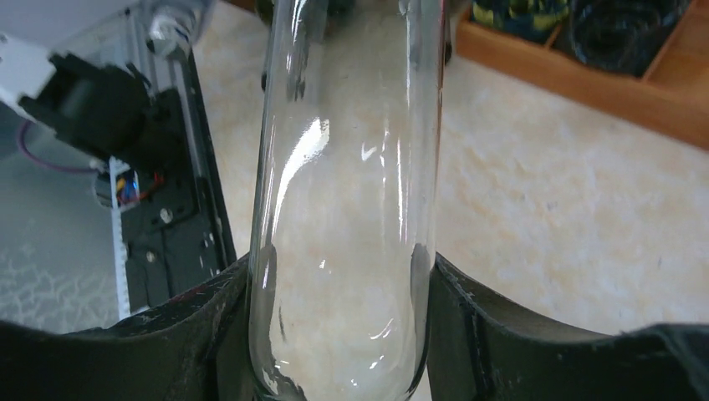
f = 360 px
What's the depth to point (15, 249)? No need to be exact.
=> Around 47cm
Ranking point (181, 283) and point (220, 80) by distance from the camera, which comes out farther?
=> Point (220, 80)
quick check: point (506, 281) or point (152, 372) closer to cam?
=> Point (152, 372)
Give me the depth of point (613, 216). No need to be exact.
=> Around 31cm
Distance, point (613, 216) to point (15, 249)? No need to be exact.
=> Around 69cm
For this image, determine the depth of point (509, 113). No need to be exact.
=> Around 37cm
